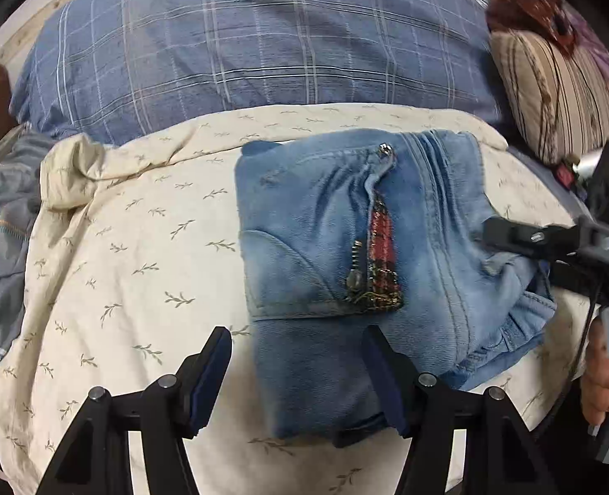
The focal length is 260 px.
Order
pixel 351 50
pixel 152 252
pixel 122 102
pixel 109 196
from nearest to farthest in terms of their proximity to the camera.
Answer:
pixel 152 252 → pixel 109 196 → pixel 122 102 → pixel 351 50

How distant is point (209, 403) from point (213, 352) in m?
0.02

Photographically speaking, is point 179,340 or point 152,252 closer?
point 179,340

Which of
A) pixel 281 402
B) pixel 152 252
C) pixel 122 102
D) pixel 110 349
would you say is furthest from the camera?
pixel 122 102

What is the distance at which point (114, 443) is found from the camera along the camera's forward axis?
4.2 centimetres

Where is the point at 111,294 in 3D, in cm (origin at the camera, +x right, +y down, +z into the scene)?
(-16.2, 3.7, 16.6)

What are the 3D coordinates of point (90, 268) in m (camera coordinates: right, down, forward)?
(-0.212, 0.017, 0.186)

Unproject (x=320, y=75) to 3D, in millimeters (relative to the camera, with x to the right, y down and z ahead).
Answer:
(30, -301, 370)

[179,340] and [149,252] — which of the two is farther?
[149,252]

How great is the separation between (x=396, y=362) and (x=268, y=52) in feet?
1.50

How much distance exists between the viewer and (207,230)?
0.21 meters

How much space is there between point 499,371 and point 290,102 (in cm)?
45.3

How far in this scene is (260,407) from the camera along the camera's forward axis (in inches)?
4.93

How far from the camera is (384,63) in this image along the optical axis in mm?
369

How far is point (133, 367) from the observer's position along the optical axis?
13.2cm

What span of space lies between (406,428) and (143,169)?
38.9 centimetres

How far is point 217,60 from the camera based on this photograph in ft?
1.05

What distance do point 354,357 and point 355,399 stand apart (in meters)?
0.02

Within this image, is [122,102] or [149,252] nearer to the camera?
[149,252]

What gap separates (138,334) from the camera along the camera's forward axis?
0.15 meters

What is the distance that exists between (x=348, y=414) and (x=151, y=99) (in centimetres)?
48.9

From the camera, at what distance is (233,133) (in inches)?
13.13

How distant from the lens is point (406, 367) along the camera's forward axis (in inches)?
3.12
